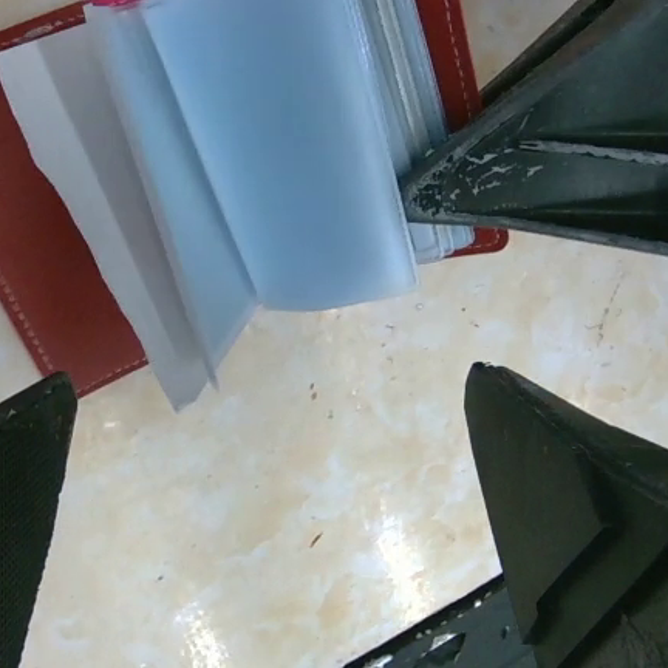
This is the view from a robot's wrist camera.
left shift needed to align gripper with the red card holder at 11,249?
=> yes
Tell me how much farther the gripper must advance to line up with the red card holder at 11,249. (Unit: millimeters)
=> approx. 53 millimeters
